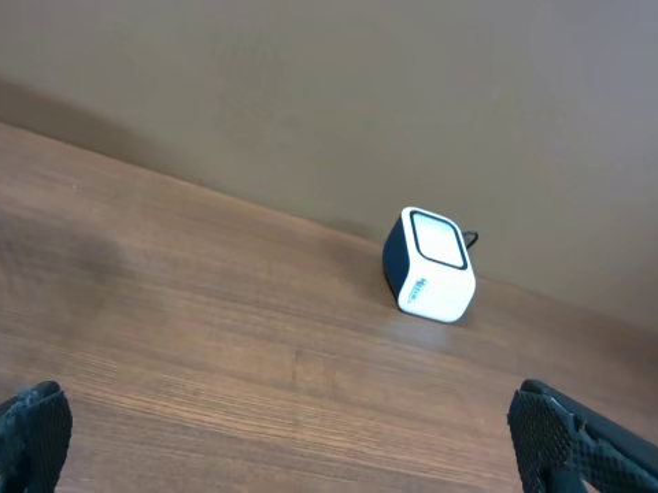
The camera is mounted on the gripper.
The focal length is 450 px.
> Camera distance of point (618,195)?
Approx. 68.0 cm.
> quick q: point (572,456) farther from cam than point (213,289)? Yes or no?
No.
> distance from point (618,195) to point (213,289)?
Approx. 60.5 cm.
